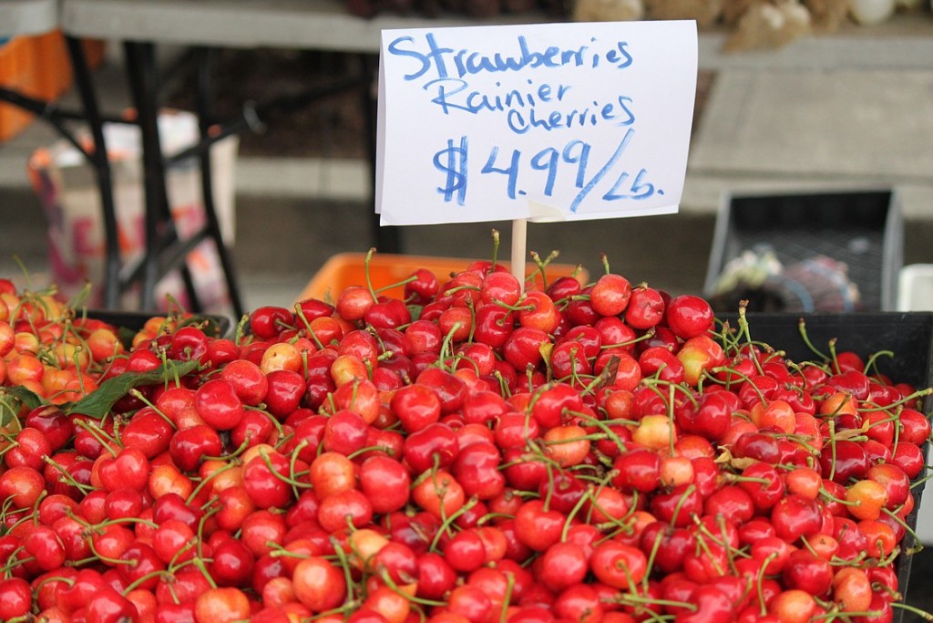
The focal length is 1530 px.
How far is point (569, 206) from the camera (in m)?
1.06
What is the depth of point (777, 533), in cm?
90.7
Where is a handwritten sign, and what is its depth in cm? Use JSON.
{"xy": [533, 122], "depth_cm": 102.6}
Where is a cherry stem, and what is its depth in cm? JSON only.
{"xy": [345, 569], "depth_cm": 85.7}
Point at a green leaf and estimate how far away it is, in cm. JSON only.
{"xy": [126, 384], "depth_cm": 98.5}
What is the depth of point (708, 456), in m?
0.93
